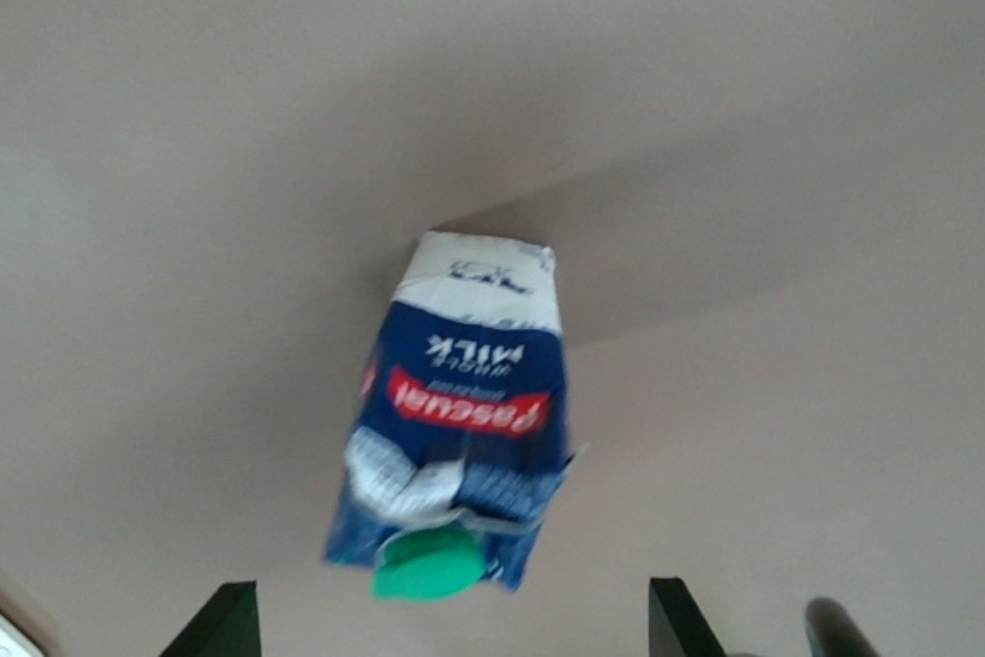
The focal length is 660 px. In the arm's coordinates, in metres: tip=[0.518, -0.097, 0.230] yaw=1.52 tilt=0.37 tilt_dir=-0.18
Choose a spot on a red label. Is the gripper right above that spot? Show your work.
Red label: pixel (518, 415)
Spot straight below the gripper: (464, 501)
Gap right in the image: about 0.016 m
Gap up in the image: about 0.007 m
Image right, in the arm's axes = (cos(yaw), sin(yaw)) = (cos(1.52), sin(1.52)) = (0.051, 0.999)
Image up, in the arm's axes = (-sin(yaw), cos(yaw)) = (-0.999, 0.051)
Move = gap right * image right + gap up * image up = 0.016 * (0.051, 0.999) + 0.007 * (-0.999, 0.051) = (-0.006, 0.016) m
New position = tip + move = (0.518, -0.097) + (-0.006, 0.016) = (0.512, -0.081) m
Distance to move = sqrt((-0.006)^2 + 0.016^2) = 0.017 m
Lined up (within 0.02 m)? 0.017 < 0.02, so yes
